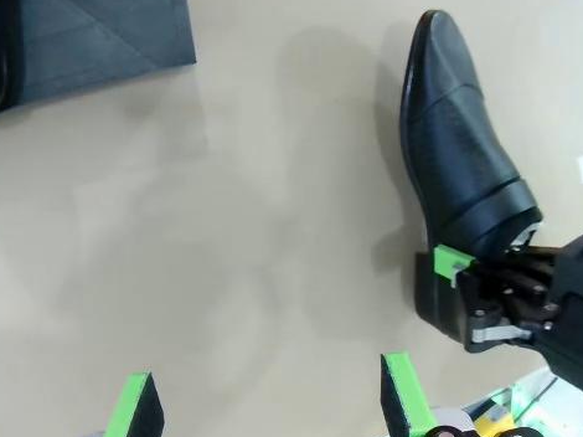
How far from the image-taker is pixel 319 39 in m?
0.37

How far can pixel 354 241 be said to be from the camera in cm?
39.9

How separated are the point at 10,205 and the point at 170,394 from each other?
0.21 meters

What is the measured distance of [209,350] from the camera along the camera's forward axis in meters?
0.38

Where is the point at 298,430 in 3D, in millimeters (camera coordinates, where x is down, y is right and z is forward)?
(207, 9, 410)

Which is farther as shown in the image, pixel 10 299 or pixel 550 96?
pixel 550 96

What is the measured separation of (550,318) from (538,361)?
12.70 inches

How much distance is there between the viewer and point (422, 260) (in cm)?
37.9

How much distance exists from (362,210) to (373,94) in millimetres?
103

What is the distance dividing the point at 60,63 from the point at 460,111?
0.924 ft

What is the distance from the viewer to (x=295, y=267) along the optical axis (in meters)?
0.39

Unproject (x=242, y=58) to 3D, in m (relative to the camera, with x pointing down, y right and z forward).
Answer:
(-0.131, -0.039, 0.353)

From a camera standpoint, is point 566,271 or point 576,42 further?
point 576,42

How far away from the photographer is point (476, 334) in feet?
0.87

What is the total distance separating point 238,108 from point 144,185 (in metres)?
0.10

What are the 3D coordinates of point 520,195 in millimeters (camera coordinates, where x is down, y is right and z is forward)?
(-19, 170, 306)

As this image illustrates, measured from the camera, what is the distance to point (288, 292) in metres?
0.39

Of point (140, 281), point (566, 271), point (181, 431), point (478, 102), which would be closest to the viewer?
point (566, 271)

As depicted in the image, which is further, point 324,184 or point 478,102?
point 324,184

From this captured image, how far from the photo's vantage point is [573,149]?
18.22 inches

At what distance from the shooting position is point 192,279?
1.198 ft

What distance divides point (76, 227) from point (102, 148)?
6.7 cm

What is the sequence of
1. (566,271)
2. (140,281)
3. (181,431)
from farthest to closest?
1. (181,431)
2. (140,281)
3. (566,271)
